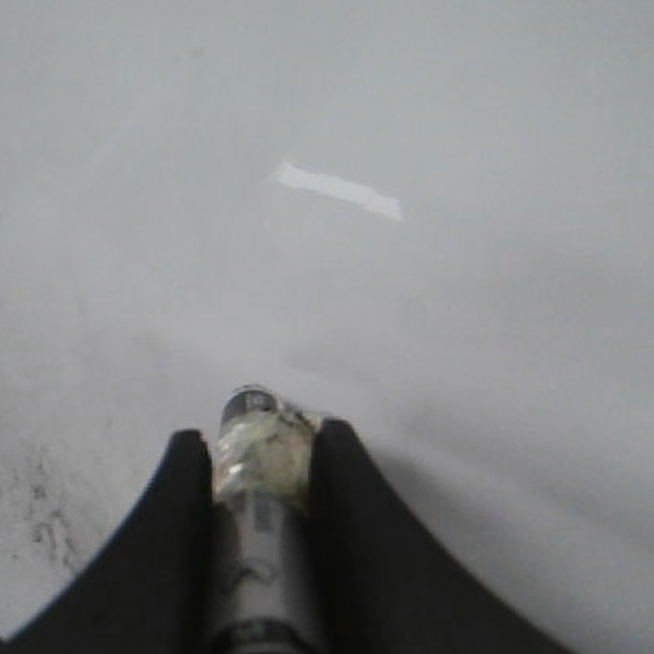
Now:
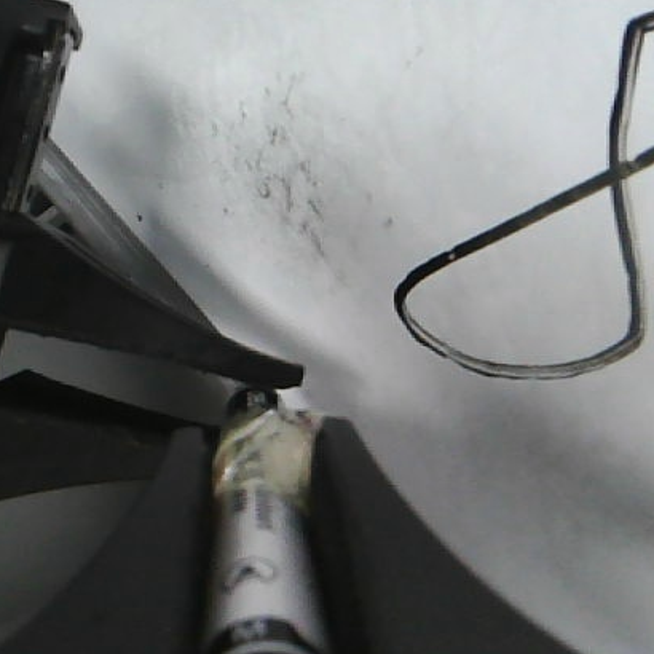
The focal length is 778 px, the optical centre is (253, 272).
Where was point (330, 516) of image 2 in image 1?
on the gripper
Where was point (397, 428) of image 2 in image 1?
out of view
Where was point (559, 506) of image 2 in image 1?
out of view
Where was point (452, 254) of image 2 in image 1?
hidden
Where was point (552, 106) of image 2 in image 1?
hidden
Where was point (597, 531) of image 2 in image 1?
out of view
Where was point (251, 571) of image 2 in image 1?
moved
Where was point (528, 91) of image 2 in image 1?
hidden
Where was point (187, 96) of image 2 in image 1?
out of view
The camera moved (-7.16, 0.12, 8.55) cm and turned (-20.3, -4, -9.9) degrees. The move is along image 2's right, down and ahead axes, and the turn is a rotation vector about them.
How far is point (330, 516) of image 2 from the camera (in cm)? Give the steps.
Same point in image 1: it moves with the camera, so can't triangulate
Estimated depth ≈ 8.5 cm
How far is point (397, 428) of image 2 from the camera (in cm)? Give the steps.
Same point in image 1: out of view, so can't triangulate
Estimated depth ≈ 22.1 cm
